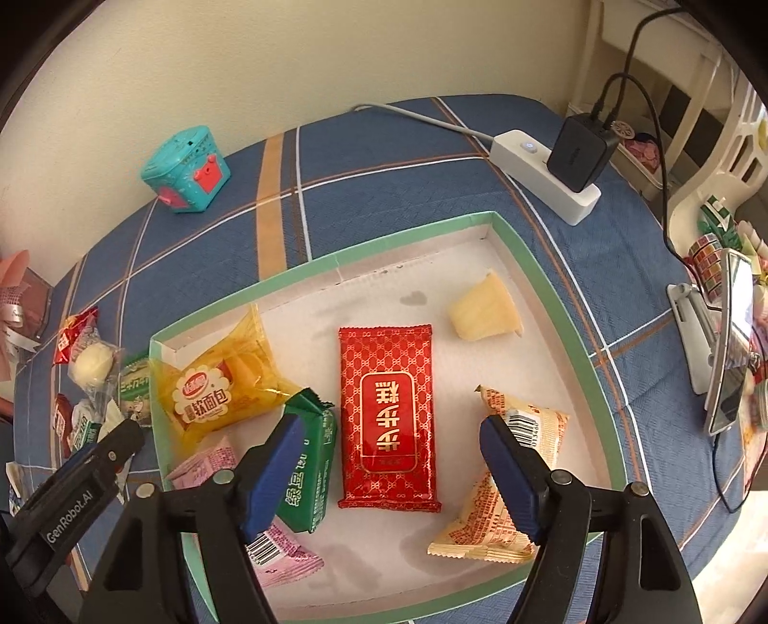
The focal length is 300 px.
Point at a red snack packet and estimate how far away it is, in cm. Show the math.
Pixel: (388, 451)
Opposite edges: (341, 418), (432, 418)
Size in pixels = 432 - 341 = 91 px
Physical size ≈ 5.2 cm
Distance = focal length × physical size / size in pixels = 300 × 5.2 / 91 = 17.1 cm
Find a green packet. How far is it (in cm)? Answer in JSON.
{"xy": [302, 508], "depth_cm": 12.4}
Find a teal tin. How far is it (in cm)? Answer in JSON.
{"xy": [187, 170], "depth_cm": 21.4}
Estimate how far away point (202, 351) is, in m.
0.199
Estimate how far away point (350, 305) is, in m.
0.202
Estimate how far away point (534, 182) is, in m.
0.223
